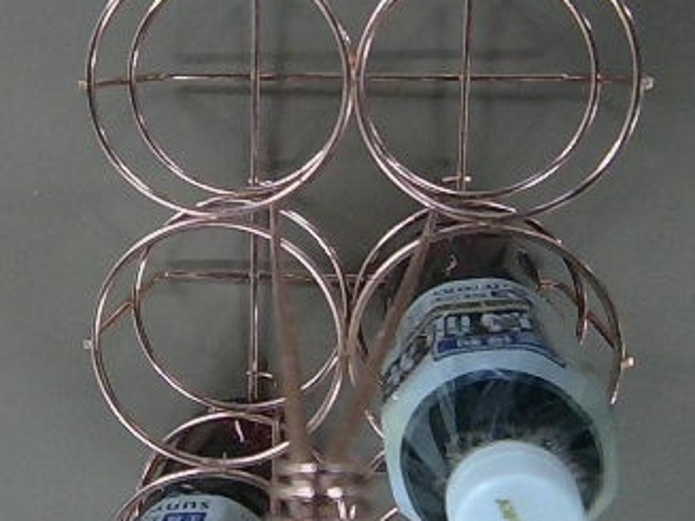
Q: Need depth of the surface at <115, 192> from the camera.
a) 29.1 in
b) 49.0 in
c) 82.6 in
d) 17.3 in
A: d
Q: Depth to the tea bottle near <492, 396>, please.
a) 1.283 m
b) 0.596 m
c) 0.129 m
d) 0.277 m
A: d
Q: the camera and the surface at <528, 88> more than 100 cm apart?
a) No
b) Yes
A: a
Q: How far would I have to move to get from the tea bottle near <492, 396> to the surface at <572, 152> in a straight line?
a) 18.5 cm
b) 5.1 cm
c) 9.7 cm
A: a
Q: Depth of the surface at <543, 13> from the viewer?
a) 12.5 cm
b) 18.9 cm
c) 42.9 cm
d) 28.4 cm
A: c
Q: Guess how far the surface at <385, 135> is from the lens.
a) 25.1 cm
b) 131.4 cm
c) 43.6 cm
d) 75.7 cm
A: c
